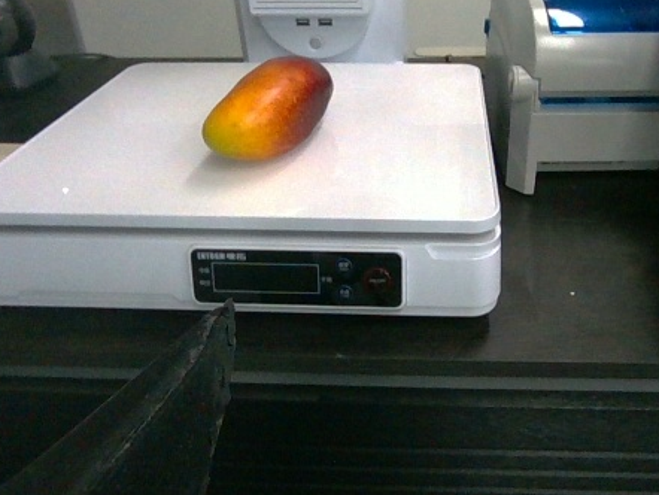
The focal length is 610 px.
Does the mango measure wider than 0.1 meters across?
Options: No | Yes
No
